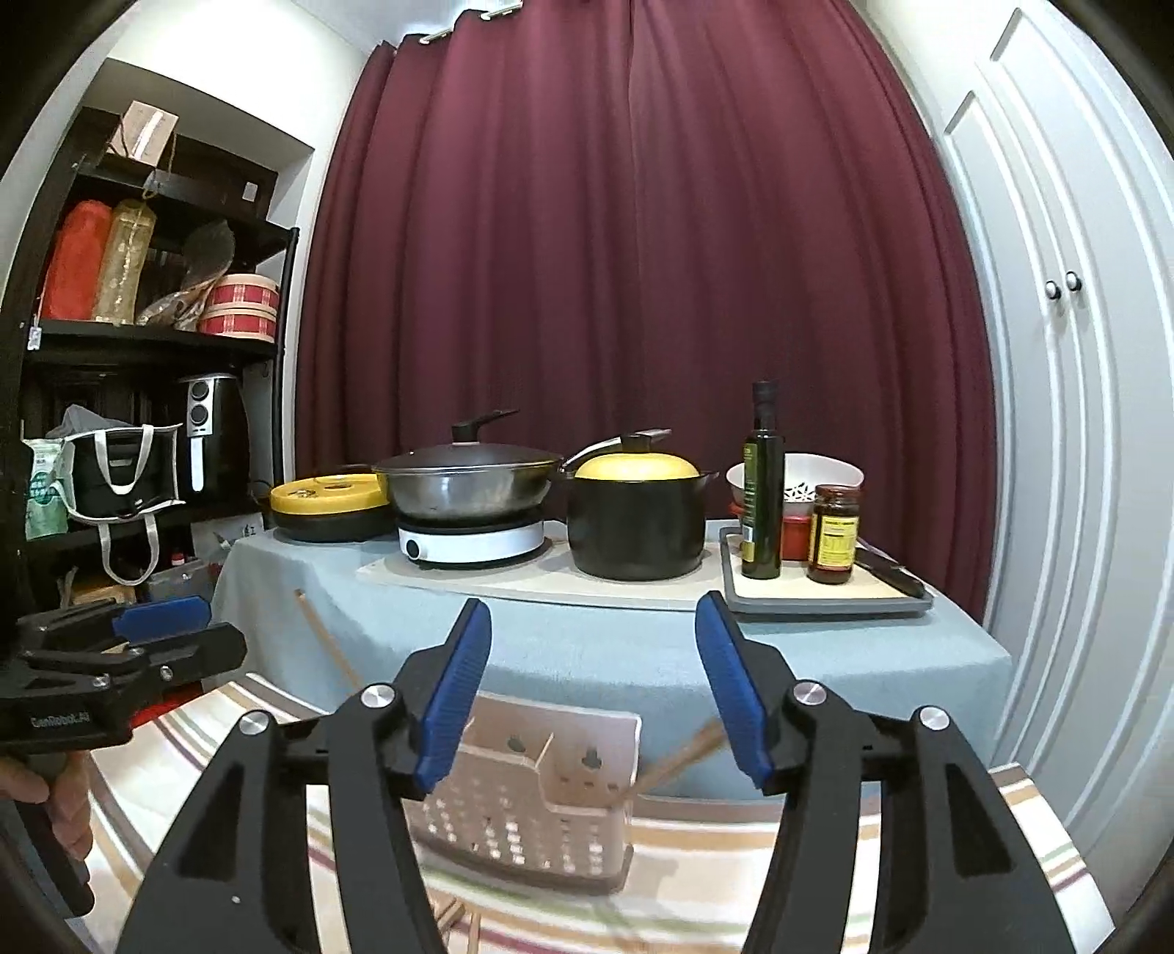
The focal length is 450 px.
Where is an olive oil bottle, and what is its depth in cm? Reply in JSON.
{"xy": [764, 459], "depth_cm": 56.3}
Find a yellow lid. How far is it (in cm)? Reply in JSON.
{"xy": [613, 465], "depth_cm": 63.9}
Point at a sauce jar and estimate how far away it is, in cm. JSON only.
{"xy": [837, 505], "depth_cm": 52.7}
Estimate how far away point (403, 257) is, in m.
1.056
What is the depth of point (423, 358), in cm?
105.0
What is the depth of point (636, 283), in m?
0.923
